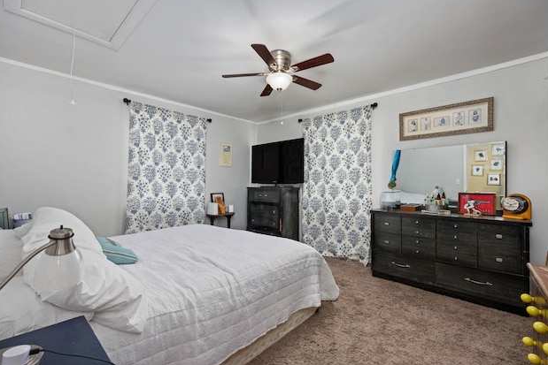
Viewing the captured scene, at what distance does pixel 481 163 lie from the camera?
2.88 meters

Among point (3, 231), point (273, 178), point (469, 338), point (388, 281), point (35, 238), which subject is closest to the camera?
point (35, 238)

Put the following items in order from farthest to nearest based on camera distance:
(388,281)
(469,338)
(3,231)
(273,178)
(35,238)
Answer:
1. (273,178)
2. (388,281)
3. (469,338)
4. (3,231)
5. (35,238)

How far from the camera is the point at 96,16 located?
2031 mm

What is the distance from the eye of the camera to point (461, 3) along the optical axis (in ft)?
6.08

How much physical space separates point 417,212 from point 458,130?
114 centimetres

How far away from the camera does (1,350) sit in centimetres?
71

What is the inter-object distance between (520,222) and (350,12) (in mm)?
2408

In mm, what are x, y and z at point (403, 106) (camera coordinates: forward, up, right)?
(3554, 1086, 1843)

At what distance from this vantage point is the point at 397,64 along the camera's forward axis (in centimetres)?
283

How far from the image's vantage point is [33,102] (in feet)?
9.65

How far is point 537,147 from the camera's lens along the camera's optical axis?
262 cm

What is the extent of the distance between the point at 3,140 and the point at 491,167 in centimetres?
545

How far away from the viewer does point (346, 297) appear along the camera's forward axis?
107 inches

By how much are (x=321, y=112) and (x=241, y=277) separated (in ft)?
11.6

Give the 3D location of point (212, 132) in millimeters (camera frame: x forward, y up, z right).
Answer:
(4714, 951, -1148)

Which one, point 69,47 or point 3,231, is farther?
point 69,47

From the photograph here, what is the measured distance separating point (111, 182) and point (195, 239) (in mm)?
1924

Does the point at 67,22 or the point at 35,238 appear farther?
the point at 67,22

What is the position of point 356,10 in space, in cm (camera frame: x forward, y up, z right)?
(194, 135, 64)

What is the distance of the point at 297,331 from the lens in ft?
6.81

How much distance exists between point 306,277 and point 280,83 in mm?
1816

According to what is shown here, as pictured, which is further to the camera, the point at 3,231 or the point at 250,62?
the point at 250,62
